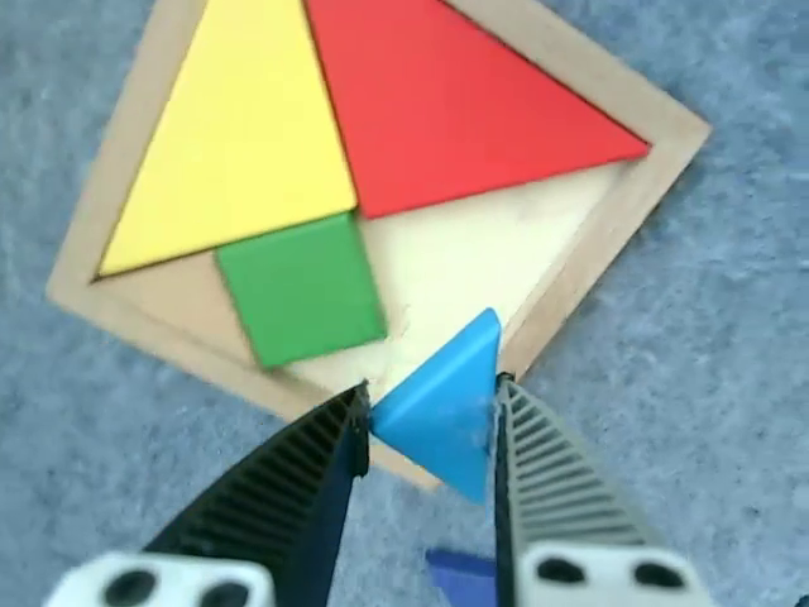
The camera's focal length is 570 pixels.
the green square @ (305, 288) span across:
3.6 centimeters
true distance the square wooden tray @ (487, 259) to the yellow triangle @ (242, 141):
6.5 centimeters
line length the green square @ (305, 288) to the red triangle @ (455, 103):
5.7 centimeters
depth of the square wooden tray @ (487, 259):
14.6 centimeters
